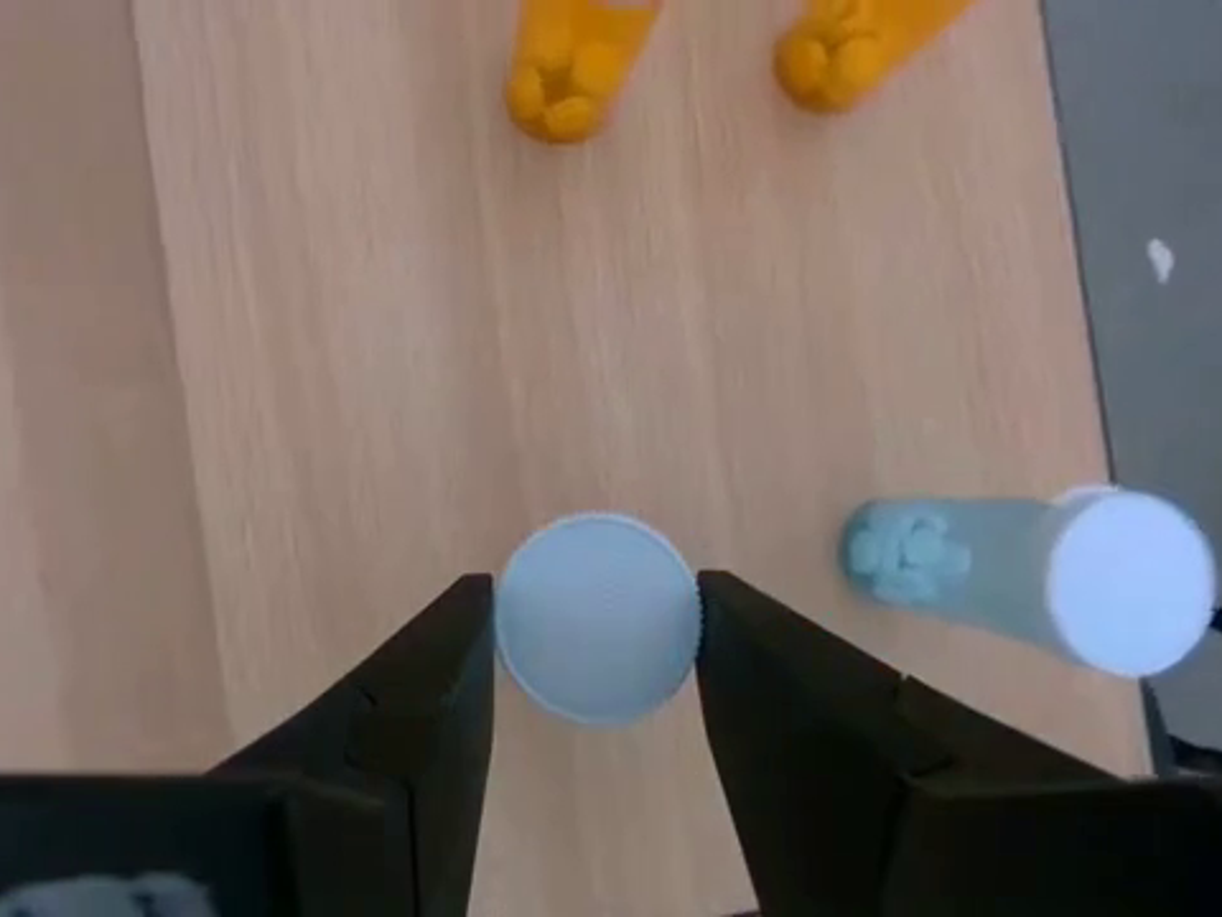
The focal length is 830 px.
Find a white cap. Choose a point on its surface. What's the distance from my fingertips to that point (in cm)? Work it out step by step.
Where the fingertips would meet: at (590, 601), depth ≈ 10.9 cm
White cap: at (594, 589), depth ≈ 10.4 cm
Ahead = object depth - fingertip depth = 10.4 - 10.9 = -0.5 cm
Right of the fingertips ≈ 0.0 cm
Down from the fingertips ≈ -0.2 cm
Distance = √(ahead² + right² + down²) = √((-0.5)² + 0.0² + (-0.2)²) = 0.5 cm
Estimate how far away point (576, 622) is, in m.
0.104
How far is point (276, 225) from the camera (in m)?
0.166
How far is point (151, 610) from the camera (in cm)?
20.4
